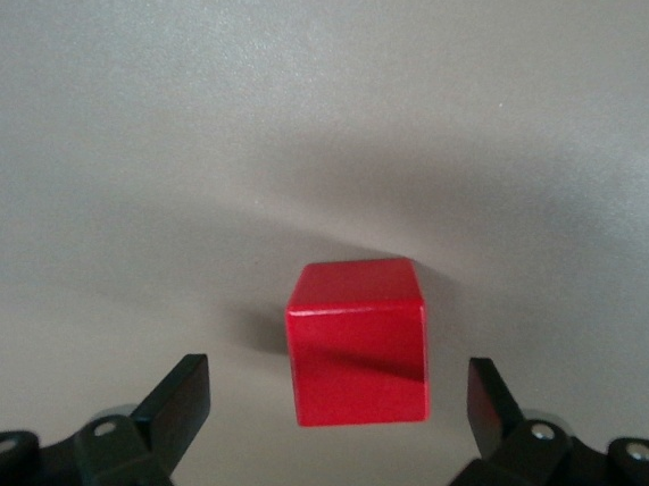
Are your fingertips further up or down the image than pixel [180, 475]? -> up
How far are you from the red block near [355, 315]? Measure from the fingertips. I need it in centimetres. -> approximately 3.4 centimetres
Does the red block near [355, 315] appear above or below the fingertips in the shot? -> above
